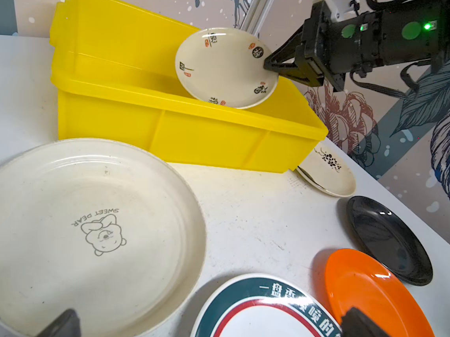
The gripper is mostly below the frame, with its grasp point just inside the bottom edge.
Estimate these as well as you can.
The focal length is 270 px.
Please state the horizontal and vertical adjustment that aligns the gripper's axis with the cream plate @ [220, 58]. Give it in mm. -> right 23, up 47
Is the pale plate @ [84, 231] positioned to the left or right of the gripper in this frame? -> left
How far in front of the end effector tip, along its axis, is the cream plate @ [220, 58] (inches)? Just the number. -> 15.1
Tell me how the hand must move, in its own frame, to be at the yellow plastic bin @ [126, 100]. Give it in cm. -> left 8.5, up 2.3, forward 22.1
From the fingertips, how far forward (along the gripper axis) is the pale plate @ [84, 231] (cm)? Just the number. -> 14.3
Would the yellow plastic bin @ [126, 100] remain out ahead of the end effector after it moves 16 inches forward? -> No
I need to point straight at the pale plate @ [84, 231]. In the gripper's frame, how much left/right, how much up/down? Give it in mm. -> left 118, down 76
